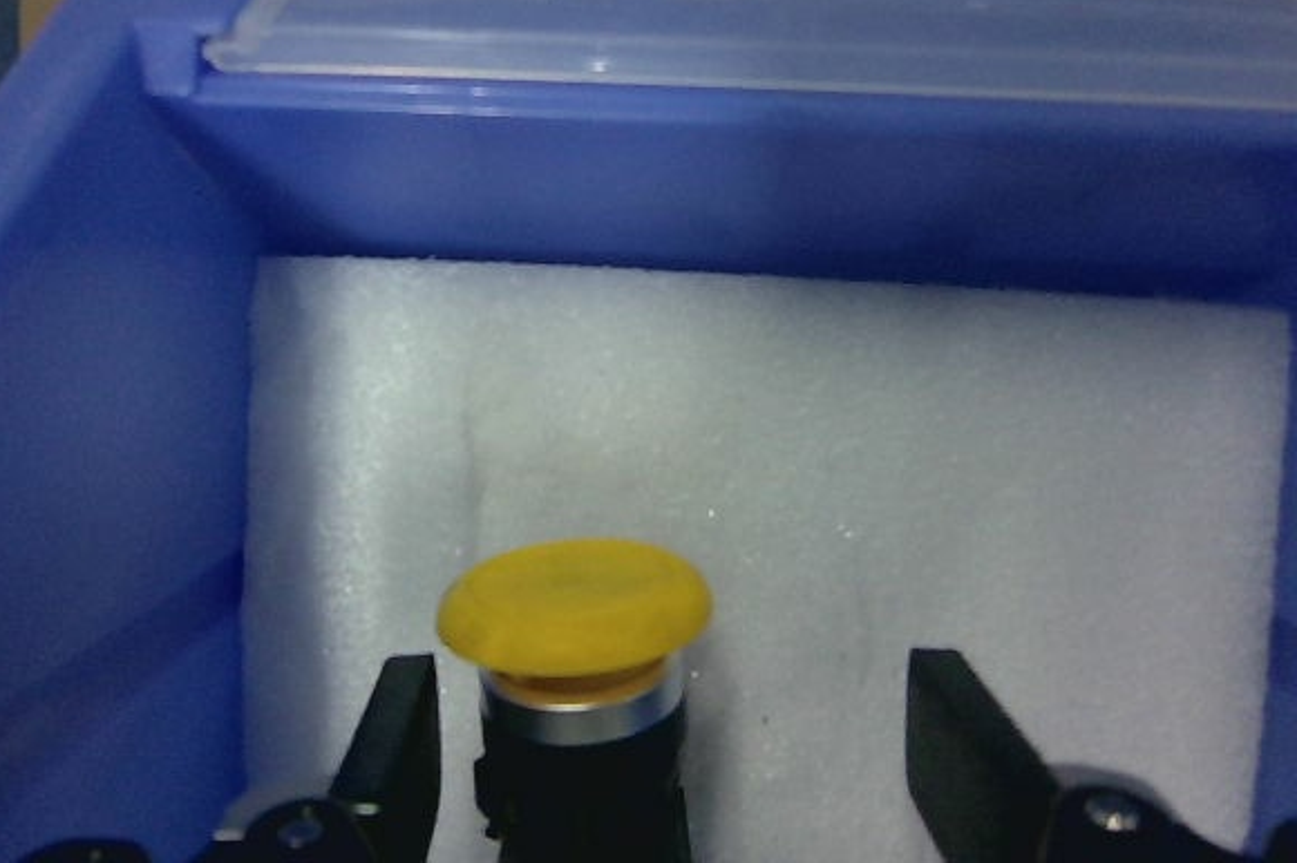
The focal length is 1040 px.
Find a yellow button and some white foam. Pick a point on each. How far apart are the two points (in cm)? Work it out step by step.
Yellow button: pixel (578, 607), depth ≈ 13.7 cm
White foam: pixel (1025, 481), depth ≈ 17.1 cm
Offset across the image ≈ 7.4 cm
Depth offset = 17.1 - 13.7 = 3.4 cm
Straight-line distance = sqrt(offset across the image^2 + depth offset^2) = sqrt(7.4^2 + 3.4^2) = 8.1 cm
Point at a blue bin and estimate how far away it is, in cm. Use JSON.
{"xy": [906, 112], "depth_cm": 13.7}
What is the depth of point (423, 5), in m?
0.143
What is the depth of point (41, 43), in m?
0.135
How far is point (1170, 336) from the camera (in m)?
0.170
